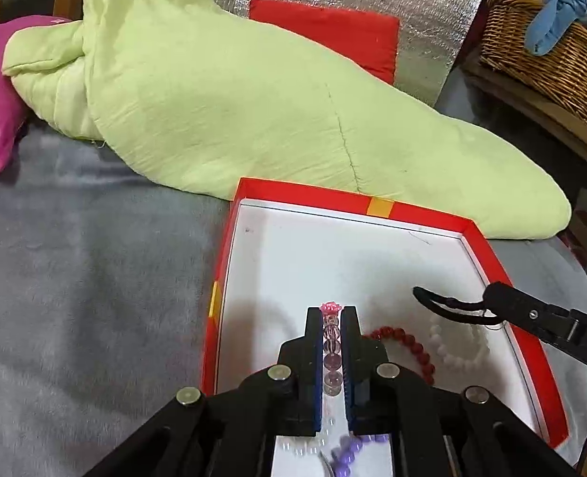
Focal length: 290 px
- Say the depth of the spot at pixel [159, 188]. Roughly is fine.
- Somewhere near 0.28 m.
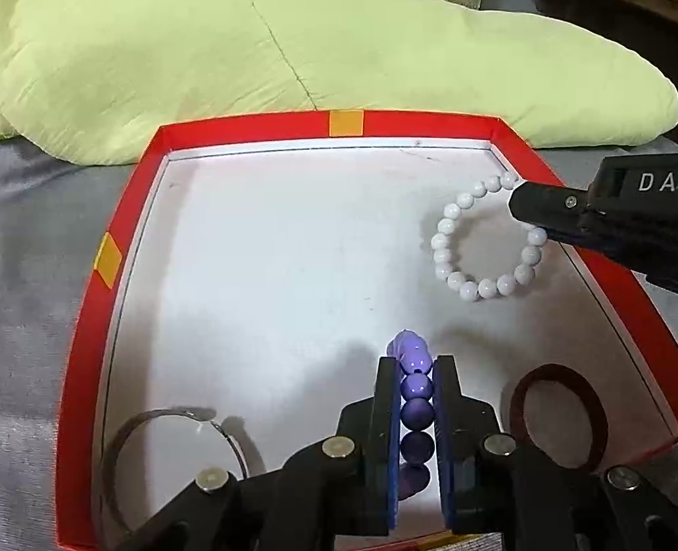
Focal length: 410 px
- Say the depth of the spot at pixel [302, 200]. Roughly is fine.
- Somewhere near 0.24 m.
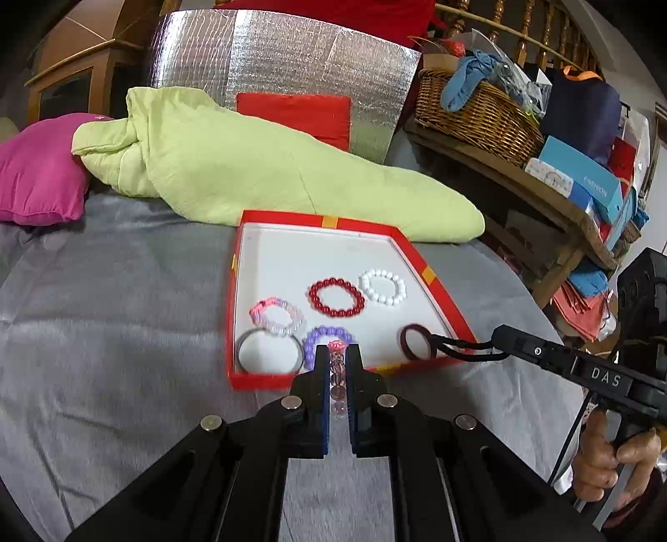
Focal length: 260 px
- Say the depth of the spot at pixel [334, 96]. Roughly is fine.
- Somewhere near 0.75 m.
